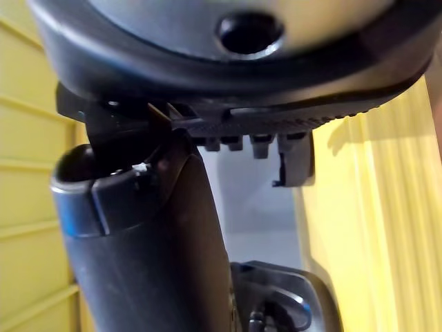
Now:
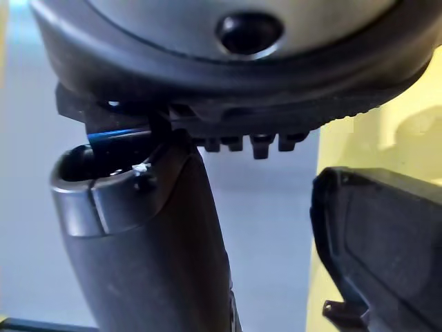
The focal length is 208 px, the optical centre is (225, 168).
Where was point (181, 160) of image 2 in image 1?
on the gripper
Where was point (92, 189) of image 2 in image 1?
on the gripper
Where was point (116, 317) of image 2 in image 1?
on the gripper
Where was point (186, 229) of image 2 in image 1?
on the gripper
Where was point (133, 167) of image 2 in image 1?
on the gripper
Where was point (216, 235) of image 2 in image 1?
on the gripper
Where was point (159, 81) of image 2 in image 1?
on the gripper
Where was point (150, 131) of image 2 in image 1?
on the gripper
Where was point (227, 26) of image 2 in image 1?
on the gripper
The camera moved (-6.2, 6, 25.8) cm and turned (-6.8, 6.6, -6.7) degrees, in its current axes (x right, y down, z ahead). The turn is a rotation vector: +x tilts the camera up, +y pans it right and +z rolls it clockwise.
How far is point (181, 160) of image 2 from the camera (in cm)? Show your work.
In image 1: it moves with the camera, so can't triangulate
Depth by eye ≈ 6.2 cm
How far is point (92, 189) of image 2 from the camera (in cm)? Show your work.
In image 1: it moves with the camera, so can't triangulate
Depth by eye ≈ 4.7 cm
